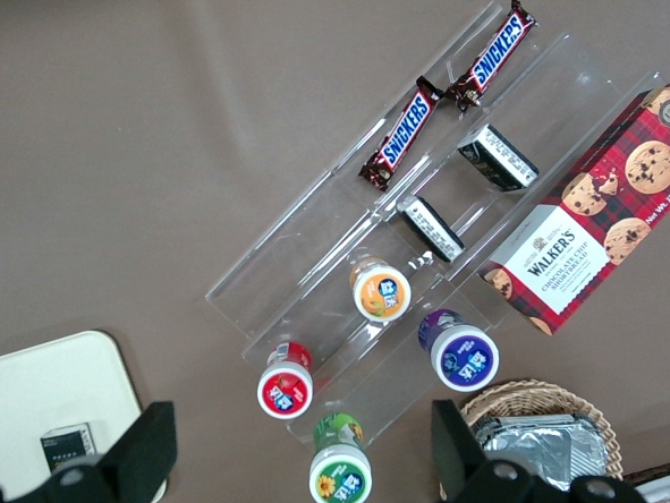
how far away is the surface at [330, 406] from the camera in this shot
Tell me briefly. Relative to the camera, the surface at [330, 406] sits at a depth of 22.0 in.
how far away is the surface at [154, 375] from the camera in this shot
Tell me briefly. Relative to the camera, the surface at [154, 375] sits at a depth of 22.9 in.
how far away is the surface at [510, 181] from the camera in this shot
Tell me briefly. Relative to the camera, the surface at [510, 181] sits at a depth of 17.4 in.
